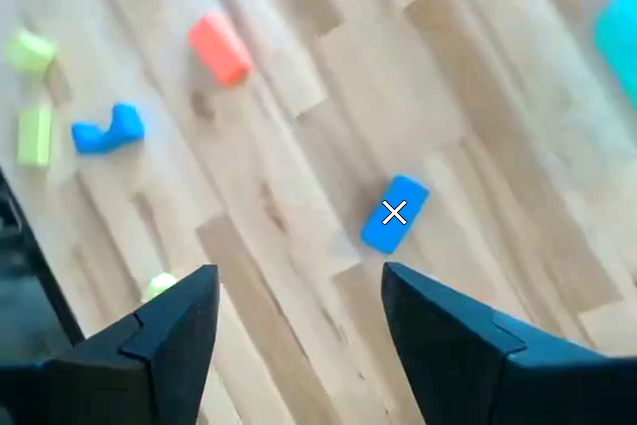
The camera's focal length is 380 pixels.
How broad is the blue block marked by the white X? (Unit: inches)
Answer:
1.3 inches
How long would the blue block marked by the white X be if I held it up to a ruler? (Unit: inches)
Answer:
2.6 inches
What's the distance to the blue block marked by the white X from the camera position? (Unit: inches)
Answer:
12.4 inches
